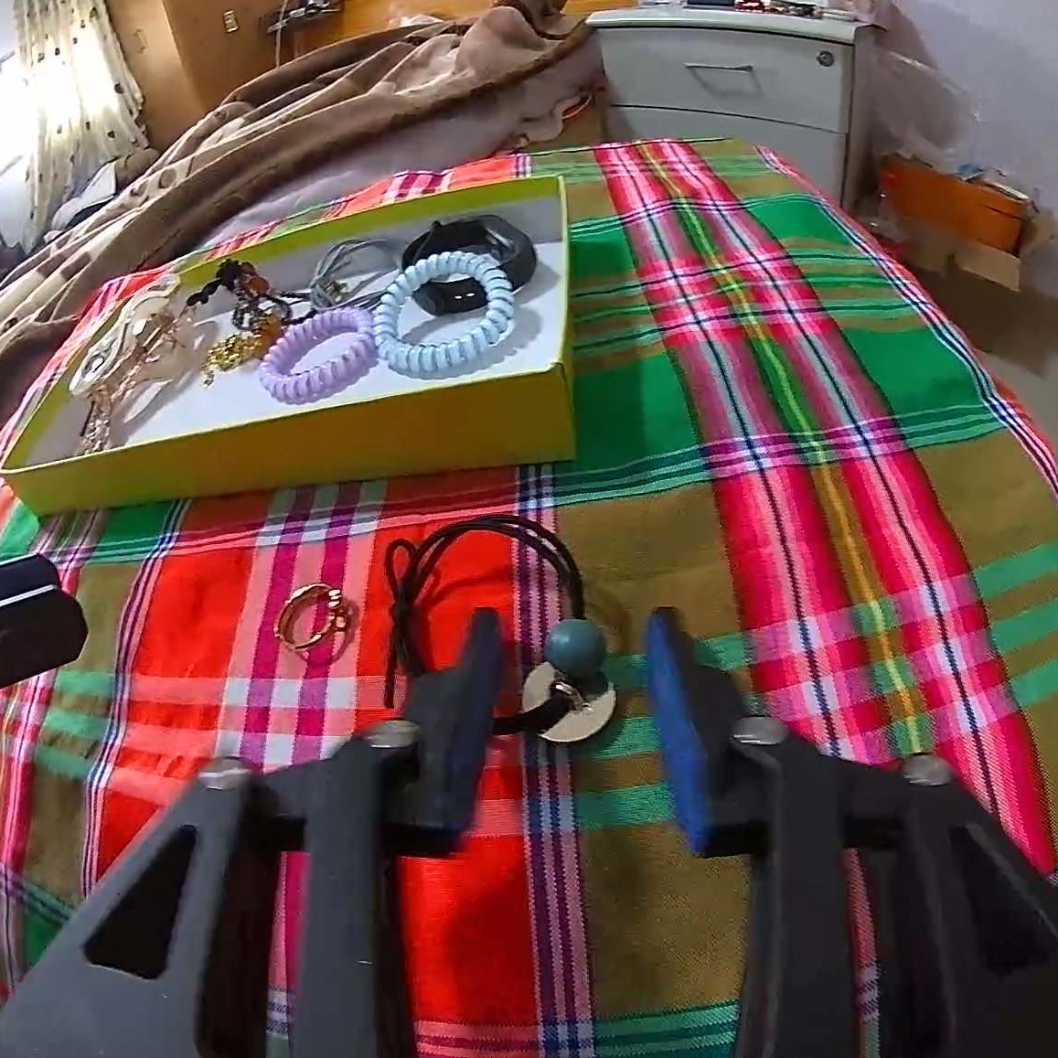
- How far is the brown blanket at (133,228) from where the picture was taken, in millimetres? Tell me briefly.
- The z-distance from the camera to the brown blanket at (133,228) is 441 millimeters.
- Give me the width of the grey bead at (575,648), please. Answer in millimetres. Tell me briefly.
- The breadth of the grey bead at (575,648) is about 13 millimeters.
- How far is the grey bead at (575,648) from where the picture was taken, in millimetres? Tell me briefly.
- The estimated depth of the grey bead at (575,648) from the camera is 114 millimeters.
